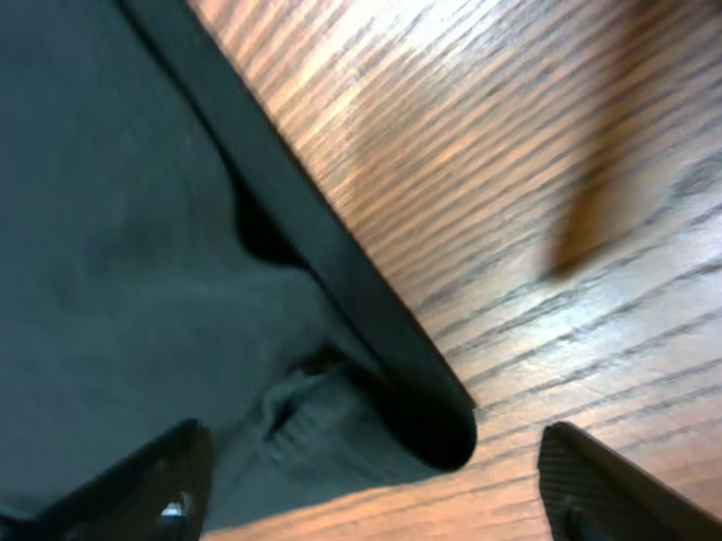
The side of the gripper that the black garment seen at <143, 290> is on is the left.
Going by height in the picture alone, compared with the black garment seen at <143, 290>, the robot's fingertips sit lower.
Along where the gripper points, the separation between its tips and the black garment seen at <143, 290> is 7 centimeters.
